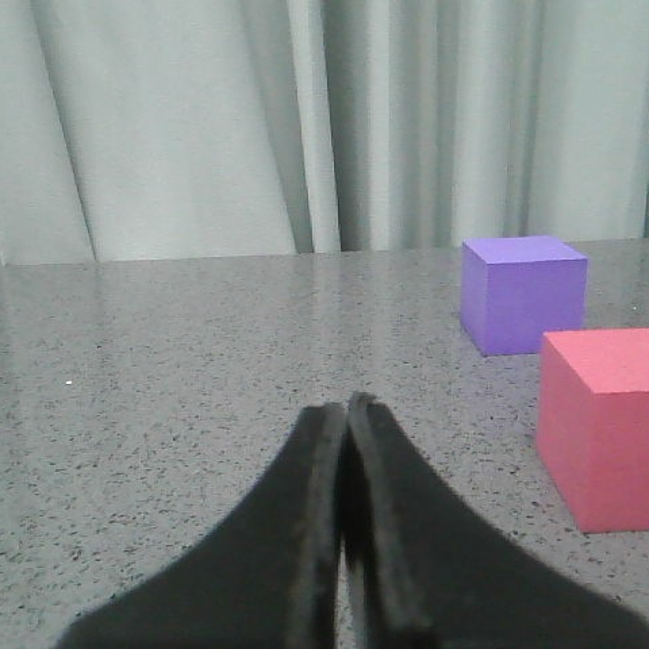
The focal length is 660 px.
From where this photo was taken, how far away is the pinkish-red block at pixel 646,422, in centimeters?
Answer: 23.6 centimeters.
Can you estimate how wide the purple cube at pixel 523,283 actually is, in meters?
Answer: 0.080 meters.
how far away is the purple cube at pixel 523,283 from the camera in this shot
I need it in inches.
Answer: 15.5 inches.
